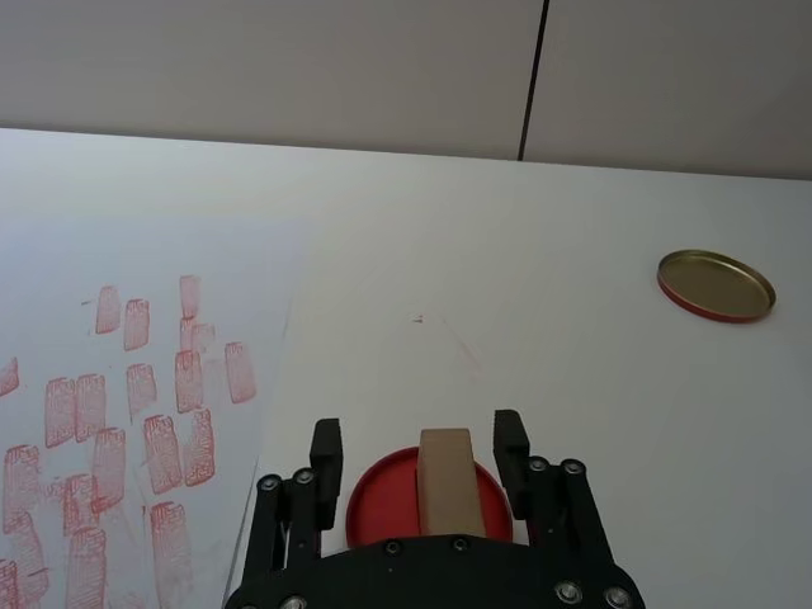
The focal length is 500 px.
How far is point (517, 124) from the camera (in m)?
0.45
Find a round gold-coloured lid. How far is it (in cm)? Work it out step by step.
Position in the image: (708, 284)
Edge pixels: (658, 267), (771, 305)
Span in the image = √((771 − 658)² + (305 − 267)²) = 119 px
Real span ≈ 7.5 cm
Distance = focal length × real span / span in the image = 500 × 7.5 / 119 = 31.5 cm
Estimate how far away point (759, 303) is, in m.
0.33
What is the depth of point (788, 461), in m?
0.25
